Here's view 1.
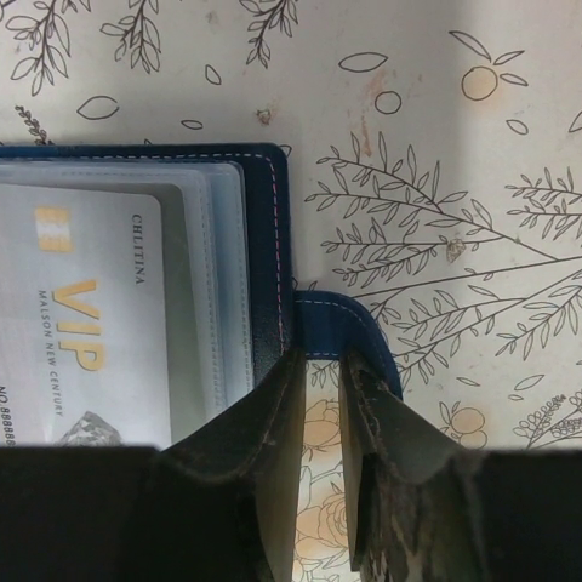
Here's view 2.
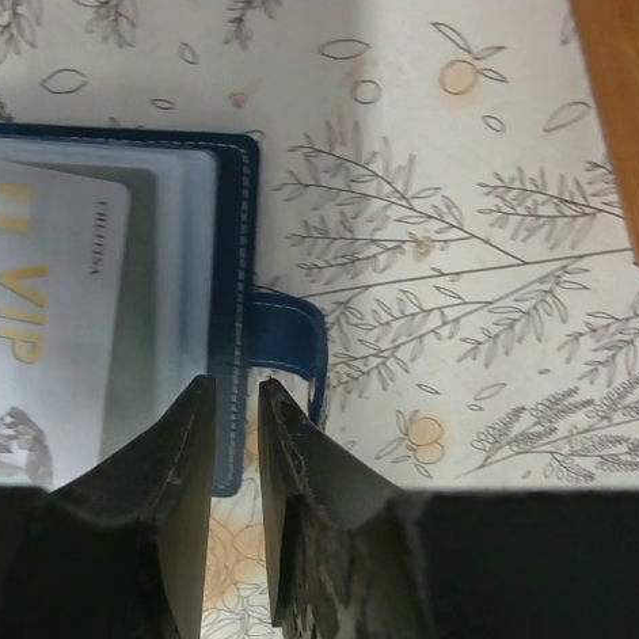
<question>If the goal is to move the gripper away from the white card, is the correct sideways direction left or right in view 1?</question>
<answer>right</answer>
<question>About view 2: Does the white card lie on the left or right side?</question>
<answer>left</answer>
